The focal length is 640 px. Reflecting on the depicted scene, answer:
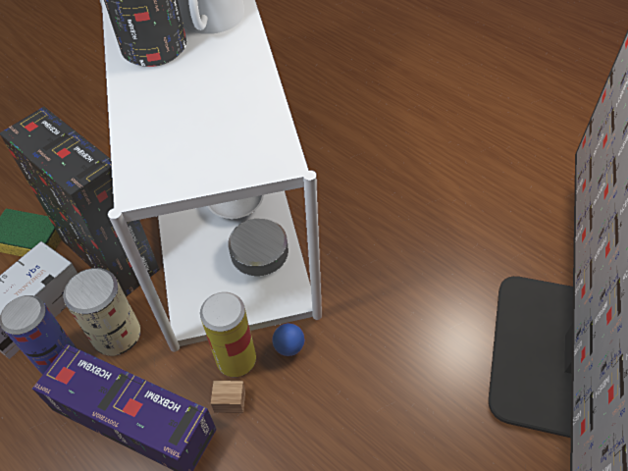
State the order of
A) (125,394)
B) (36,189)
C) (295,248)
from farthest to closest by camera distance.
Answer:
(295,248) → (36,189) → (125,394)

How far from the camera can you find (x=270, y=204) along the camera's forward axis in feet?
3.255

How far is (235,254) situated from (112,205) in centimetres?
18.4

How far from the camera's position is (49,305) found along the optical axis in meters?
0.879

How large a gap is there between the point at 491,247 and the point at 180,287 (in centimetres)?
46.1

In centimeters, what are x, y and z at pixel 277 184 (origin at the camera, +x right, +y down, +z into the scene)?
(-3.8, -5.2, 65.7)

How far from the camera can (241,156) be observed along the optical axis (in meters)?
0.676

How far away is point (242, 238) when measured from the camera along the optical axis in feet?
2.985

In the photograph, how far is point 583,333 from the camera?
2.376 ft

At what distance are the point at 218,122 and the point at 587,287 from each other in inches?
18.42

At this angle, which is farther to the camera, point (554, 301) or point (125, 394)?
point (554, 301)

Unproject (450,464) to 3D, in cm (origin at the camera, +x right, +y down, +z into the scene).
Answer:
(16.4, 27.5, 76.1)

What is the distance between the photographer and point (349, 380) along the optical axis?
830 millimetres

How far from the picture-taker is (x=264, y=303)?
88.5 cm

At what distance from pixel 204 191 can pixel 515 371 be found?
46.5cm

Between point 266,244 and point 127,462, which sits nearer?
point 127,462

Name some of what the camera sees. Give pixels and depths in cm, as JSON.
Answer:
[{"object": "block", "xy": [228, 396], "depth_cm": 79.1}, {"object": "box", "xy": [76, 193], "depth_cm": 73.8}, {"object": "can", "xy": [258, 246], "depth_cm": 90.1}]

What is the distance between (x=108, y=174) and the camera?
29.91 inches
